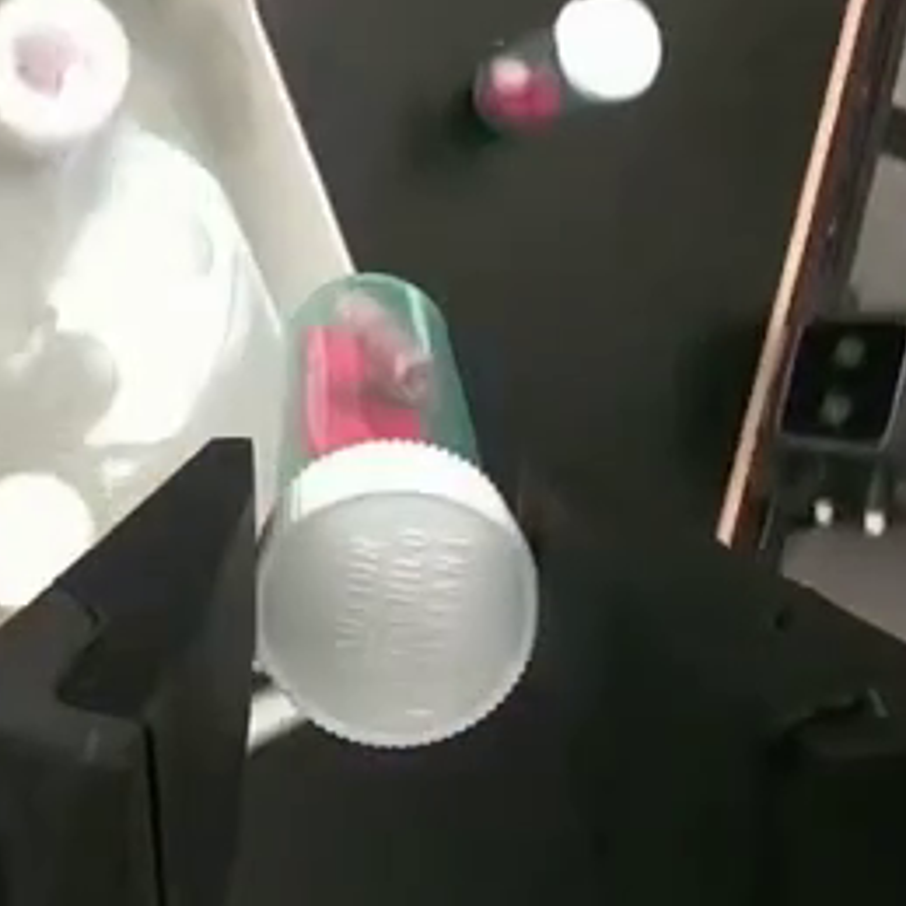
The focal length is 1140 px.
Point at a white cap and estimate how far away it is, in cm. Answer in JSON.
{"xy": [393, 596], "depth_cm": 10.3}
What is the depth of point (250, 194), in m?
0.309
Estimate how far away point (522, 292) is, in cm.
34.7
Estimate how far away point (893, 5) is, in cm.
39.1
